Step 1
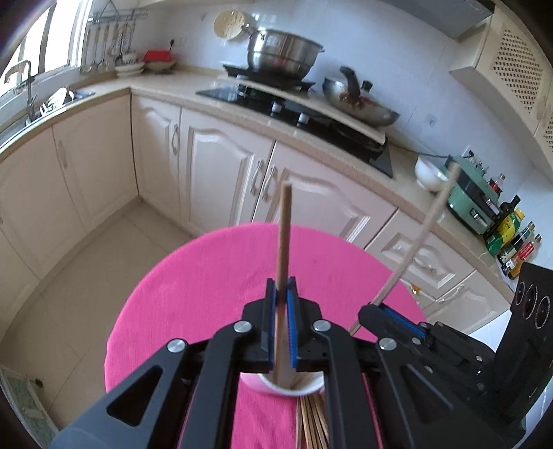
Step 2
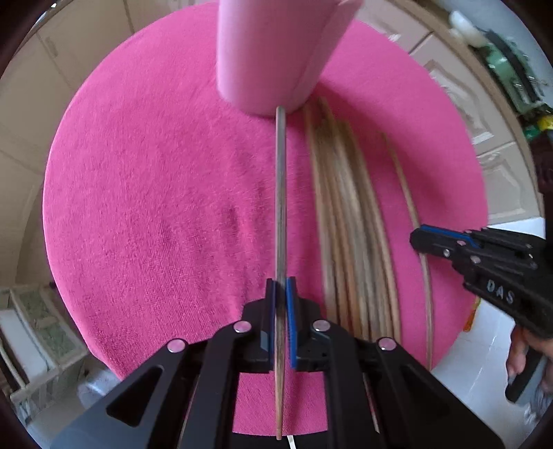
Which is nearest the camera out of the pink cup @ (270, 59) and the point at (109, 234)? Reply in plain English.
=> Of the point at (109, 234) and the pink cup @ (270, 59), the one nearer the lens is the pink cup @ (270, 59).
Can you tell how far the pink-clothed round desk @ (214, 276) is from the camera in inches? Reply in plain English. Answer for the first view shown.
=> The scene depth at the pink-clothed round desk @ (214, 276) is 12.0 inches.
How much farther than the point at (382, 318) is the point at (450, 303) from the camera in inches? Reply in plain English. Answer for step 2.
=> Relative to the camera, the point at (450, 303) is deeper than the point at (382, 318) by 1.0 inches.
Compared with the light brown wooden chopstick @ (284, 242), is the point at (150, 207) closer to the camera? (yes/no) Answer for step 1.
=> no
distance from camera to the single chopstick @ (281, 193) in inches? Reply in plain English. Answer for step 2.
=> The z-distance from the camera to the single chopstick @ (281, 193) is 5.1 inches.
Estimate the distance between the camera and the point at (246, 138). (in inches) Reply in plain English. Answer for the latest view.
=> The distance between the camera and the point at (246, 138) comes out to 5.6 inches.
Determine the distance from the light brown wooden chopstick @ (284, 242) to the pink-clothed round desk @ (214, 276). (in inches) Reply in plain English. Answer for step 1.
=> The light brown wooden chopstick @ (284, 242) and the pink-clothed round desk @ (214, 276) sit about 8.9 inches from each other.
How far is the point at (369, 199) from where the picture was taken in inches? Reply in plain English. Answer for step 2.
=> Seen from the camera, the point at (369, 199) lies at a depth of 6.1 inches.
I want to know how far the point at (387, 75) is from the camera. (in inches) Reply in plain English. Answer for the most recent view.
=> In camera coordinates, the point at (387, 75) has a depth of 7.5 inches.
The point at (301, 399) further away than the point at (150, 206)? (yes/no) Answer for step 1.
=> no
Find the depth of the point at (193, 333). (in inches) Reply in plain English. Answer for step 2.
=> The picture puts the point at (193, 333) at a depth of 4.7 inches.
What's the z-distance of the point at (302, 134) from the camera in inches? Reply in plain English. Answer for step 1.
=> Relative to the camera, the point at (302, 134) sits at a depth of 22.5 inches.
